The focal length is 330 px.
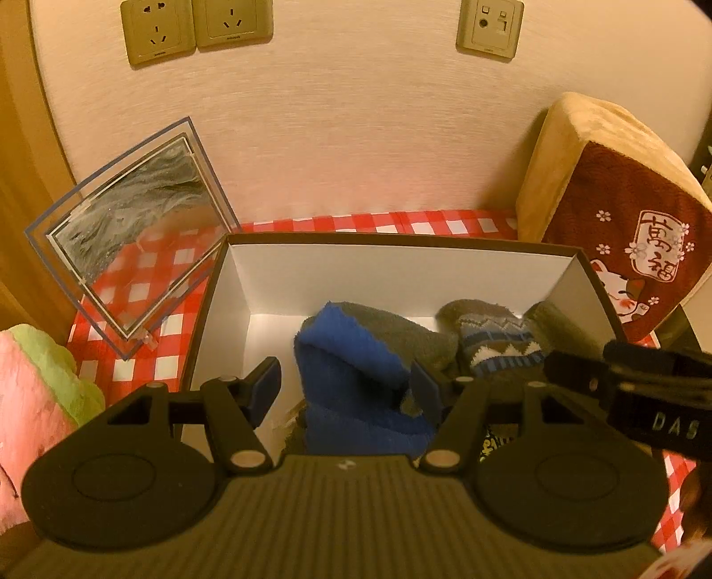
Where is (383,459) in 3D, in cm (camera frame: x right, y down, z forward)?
(0.8, 3.6, 6.1)

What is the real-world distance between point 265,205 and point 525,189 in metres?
0.38

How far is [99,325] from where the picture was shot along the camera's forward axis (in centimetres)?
26.4

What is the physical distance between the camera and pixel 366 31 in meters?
0.29

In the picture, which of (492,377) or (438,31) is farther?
(438,31)

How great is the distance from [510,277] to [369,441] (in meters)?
0.21

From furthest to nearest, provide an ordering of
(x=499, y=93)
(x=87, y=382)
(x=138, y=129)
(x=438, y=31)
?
(x=499, y=93) → (x=138, y=129) → (x=438, y=31) → (x=87, y=382)

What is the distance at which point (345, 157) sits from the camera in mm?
408

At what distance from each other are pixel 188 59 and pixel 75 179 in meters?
0.24

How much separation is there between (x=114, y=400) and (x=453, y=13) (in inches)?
22.18

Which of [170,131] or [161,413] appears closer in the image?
[161,413]

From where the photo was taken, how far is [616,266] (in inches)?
10.78

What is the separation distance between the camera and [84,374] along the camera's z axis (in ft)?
0.92

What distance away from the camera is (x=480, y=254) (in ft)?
0.92

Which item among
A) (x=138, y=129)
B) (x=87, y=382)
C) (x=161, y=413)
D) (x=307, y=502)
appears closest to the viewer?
(x=307, y=502)

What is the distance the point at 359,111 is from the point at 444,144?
127mm

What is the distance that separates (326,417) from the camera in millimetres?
212

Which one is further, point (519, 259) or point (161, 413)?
point (519, 259)

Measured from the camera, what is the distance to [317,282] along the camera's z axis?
0.31 metres

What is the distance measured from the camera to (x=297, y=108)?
34.9cm

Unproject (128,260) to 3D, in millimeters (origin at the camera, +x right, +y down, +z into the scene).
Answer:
(-221, -23, 286)

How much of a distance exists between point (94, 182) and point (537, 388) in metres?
0.36

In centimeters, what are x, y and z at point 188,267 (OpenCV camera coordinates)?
(-18.2, -1.9, 35.5)
